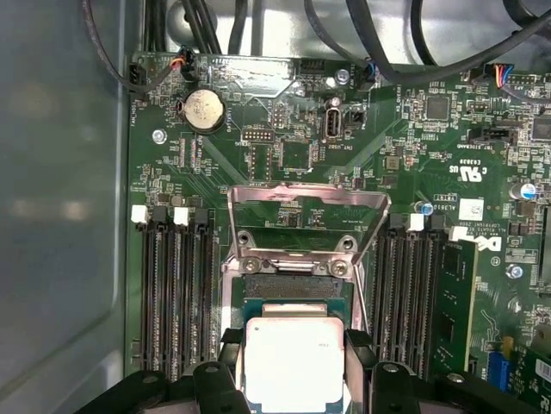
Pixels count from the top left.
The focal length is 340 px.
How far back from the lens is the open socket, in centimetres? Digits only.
15.2

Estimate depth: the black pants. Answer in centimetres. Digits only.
not in frame

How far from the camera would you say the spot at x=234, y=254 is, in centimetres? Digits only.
17.5

